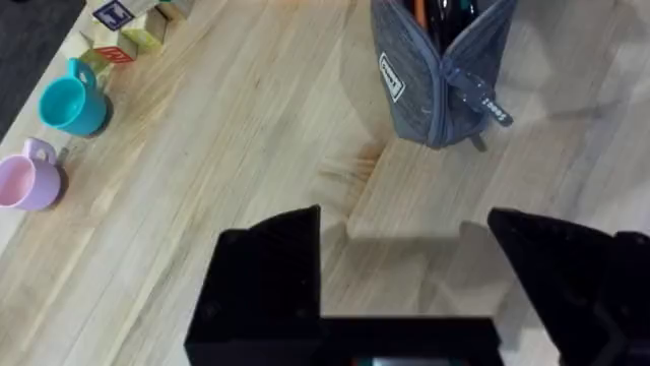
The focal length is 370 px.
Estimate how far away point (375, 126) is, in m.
0.338
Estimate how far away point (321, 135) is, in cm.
34.7
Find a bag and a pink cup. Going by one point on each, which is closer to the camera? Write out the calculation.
Bag: at (439, 84), depth ~ 25.5 cm
Pink cup: at (30, 177), depth ~ 37.0 cm
Depths: 25.5 < 37.0
Closer: bag
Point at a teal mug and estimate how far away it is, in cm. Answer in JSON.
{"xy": [73, 102], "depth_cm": 39.8}
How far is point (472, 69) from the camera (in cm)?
26.5
